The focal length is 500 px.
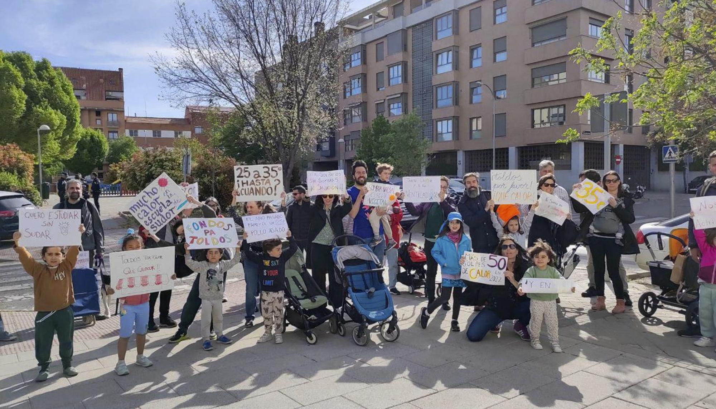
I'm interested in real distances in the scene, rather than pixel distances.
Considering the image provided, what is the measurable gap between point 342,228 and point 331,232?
0.64 ft

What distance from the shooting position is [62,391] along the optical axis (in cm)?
466

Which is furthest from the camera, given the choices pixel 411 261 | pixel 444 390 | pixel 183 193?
pixel 411 261

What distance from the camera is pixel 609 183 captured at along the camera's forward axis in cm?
701

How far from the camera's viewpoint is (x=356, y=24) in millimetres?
59688

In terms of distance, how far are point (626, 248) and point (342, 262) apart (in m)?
3.97

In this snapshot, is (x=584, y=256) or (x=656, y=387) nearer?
(x=656, y=387)

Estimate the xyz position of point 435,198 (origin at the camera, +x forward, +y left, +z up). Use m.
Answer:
(7.64, -1.18, 0.09)

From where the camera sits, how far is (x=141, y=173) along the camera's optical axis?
69.8ft

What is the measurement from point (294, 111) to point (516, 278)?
16.1 meters

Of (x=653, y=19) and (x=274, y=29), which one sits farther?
(x=274, y=29)

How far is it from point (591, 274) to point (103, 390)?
7097 millimetres

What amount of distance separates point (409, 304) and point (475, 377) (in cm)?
299

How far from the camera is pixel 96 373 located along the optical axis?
5.10 meters

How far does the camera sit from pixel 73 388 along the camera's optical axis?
471 centimetres

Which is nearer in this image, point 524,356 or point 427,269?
point 524,356

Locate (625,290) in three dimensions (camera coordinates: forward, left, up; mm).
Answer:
(7363, -3943, -1262)

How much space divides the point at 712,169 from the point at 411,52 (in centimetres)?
4450

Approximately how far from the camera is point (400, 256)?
8719 millimetres

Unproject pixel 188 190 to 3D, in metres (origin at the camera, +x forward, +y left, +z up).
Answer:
(7.48, 2.54, 0.21)

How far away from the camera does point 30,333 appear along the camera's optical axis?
667 cm

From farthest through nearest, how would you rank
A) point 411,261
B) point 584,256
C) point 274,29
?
point 274,29 → point 584,256 → point 411,261

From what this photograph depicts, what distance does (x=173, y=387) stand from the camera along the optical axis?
4.74 m
